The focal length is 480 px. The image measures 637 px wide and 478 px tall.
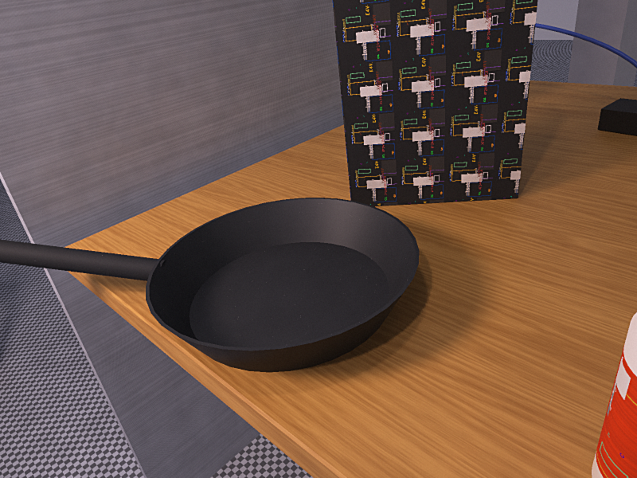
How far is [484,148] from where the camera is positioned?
0.538 m

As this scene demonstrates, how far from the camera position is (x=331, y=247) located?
0.510 m

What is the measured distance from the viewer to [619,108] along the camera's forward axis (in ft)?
2.273

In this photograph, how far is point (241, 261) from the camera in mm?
506

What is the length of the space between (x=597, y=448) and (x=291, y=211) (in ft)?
1.164

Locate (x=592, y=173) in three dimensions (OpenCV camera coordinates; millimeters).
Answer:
(344, -82, 600)

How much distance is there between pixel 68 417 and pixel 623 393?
1269mm

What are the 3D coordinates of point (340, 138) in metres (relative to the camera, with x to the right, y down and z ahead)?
(0.038, -0.176, 0.834)

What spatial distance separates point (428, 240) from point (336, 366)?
19.9cm

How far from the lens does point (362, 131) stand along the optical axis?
54.3 cm

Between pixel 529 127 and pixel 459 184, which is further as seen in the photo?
pixel 529 127

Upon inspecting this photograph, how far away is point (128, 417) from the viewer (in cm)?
79.8

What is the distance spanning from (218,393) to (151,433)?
21.76 inches

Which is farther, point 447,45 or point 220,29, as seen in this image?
point 220,29

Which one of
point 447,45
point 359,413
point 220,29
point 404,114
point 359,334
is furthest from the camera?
point 220,29

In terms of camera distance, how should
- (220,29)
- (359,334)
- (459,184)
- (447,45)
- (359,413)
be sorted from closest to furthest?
(359,413)
(359,334)
(447,45)
(459,184)
(220,29)

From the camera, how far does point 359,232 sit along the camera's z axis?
498 millimetres

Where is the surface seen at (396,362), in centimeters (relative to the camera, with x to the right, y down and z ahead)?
(5.9, 9.3, 36.1)

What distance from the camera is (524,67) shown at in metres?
0.491

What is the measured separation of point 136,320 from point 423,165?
35.3 cm

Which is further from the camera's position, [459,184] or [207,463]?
[207,463]

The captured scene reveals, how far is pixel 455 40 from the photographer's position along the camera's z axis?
0.485m

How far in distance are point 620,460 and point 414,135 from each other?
1.249ft
